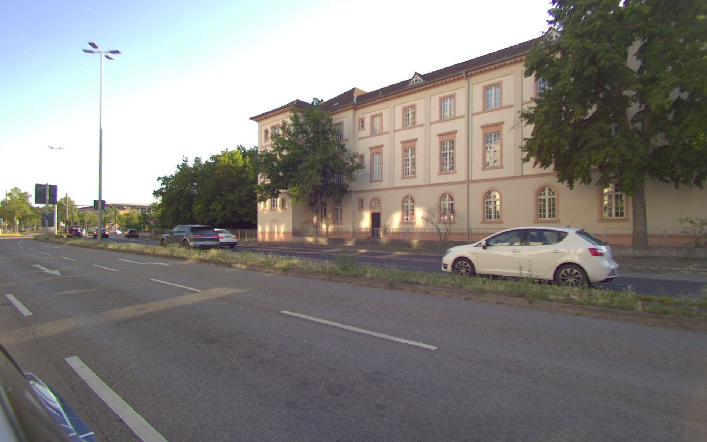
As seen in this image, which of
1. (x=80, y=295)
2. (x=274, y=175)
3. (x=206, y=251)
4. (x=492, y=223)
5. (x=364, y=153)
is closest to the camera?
(x=80, y=295)

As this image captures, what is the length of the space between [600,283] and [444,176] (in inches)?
857

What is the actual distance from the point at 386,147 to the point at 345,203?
6.48 meters

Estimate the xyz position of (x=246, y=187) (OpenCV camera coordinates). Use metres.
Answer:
(-12.40, -3.87, 44.91)

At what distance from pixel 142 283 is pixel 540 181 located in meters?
23.3

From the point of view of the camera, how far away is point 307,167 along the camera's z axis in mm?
30479

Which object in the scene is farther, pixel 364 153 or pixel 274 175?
pixel 364 153

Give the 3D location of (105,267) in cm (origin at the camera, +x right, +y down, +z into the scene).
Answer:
(-913, 177, 1385)

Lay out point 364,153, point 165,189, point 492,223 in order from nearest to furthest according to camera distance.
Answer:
1. point 492,223
2. point 364,153
3. point 165,189

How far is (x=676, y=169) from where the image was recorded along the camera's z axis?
19.4m

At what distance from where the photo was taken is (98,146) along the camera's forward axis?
27434 mm

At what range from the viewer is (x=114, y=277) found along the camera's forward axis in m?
11.1

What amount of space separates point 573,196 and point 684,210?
5137 millimetres

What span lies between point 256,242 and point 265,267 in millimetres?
27530

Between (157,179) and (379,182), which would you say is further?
(157,179)

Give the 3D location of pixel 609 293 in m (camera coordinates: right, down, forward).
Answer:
(4.74, 1.29, 6.66)

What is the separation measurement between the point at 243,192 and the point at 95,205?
53.3 ft

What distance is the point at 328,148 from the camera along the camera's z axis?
3213 cm

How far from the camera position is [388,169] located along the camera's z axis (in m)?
32.5

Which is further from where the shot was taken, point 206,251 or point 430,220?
point 430,220

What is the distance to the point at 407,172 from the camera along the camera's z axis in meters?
31.4

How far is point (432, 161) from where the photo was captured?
2955 cm

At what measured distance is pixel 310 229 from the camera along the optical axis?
36.6m
